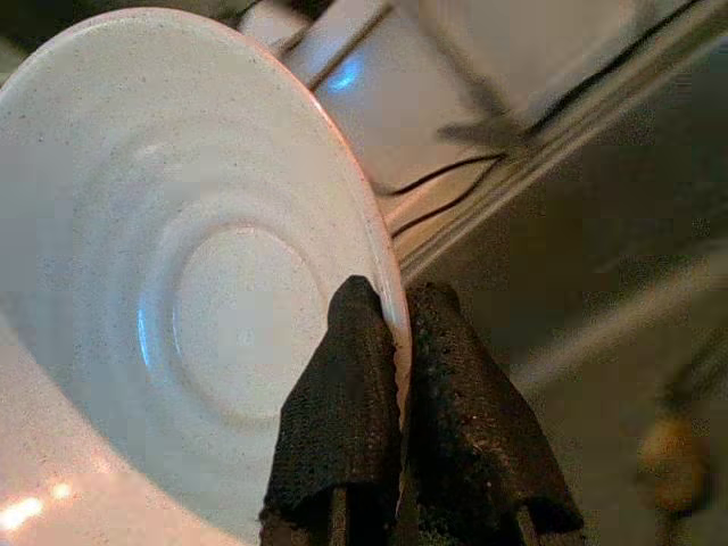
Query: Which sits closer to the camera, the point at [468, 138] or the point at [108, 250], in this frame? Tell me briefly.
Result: The point at [108, 250] is the nearer one.
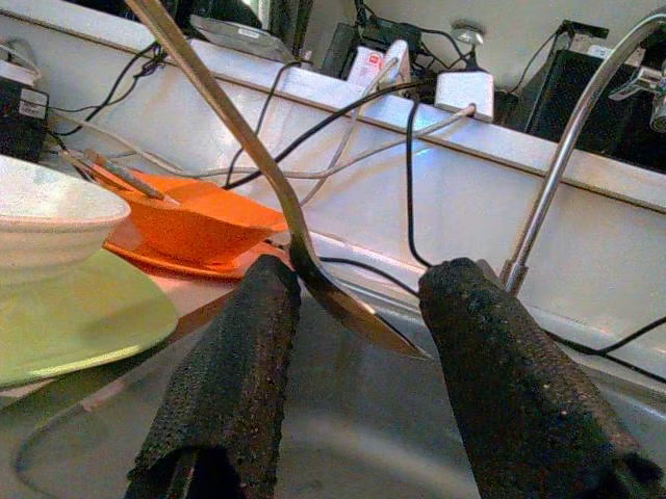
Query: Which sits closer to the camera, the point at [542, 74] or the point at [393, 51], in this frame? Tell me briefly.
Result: The point at [393, 51] is the nearer one.
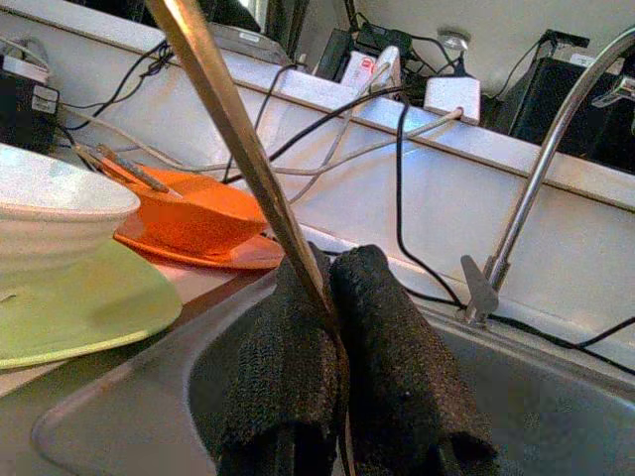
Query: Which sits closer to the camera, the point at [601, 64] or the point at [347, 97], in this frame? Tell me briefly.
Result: The point at [601, 64] is the nearer one.
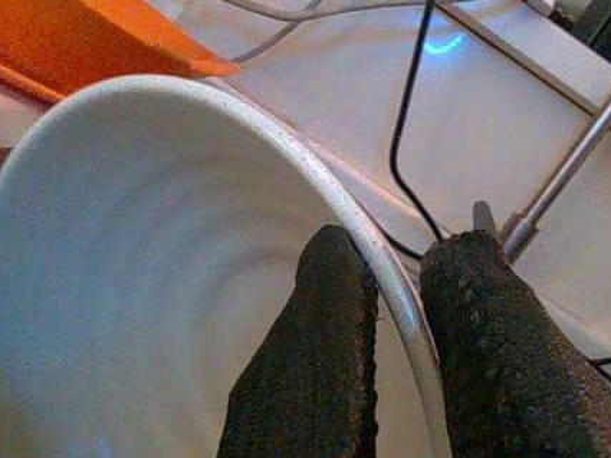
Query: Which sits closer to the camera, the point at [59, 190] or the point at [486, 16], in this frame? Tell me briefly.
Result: The point at [59, 190] is the nearer one.
